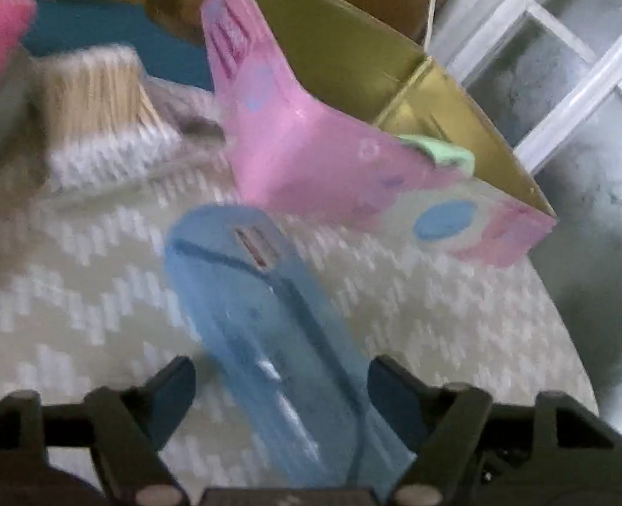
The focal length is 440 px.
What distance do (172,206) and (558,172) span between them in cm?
50.6

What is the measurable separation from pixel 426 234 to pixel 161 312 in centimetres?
19.6

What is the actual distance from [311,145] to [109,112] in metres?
0.10

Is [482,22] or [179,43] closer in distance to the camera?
[179,43]

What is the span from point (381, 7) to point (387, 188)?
37.6 cm

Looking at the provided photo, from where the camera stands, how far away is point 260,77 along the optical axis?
23.0cm

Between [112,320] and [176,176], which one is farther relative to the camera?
[176,176]

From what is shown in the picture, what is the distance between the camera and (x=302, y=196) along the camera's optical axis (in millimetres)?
235

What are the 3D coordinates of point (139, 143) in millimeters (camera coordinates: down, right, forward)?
(-49, -76, 180)

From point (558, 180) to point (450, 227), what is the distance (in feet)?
1.05

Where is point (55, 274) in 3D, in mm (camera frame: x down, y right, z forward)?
(8, -94, 142)

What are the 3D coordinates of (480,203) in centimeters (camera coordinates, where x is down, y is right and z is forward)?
(-3.4, 11.7, 28.5)

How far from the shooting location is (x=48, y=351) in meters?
0.12

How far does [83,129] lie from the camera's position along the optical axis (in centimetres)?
16.6

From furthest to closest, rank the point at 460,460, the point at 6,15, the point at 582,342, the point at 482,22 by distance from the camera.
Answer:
the point at 482,22 > the point at 582,342 > the point at 6,15 > the point at 460,460

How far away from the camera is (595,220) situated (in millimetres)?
470

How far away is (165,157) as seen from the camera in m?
0.20

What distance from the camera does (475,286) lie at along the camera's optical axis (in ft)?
1.06

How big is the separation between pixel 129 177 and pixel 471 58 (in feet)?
1.98

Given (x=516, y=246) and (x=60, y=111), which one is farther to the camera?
(x=516, y=246)

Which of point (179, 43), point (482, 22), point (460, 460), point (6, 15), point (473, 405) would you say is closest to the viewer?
point (460, 460)

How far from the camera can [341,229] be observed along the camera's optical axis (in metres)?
0.26

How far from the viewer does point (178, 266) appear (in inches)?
5.98
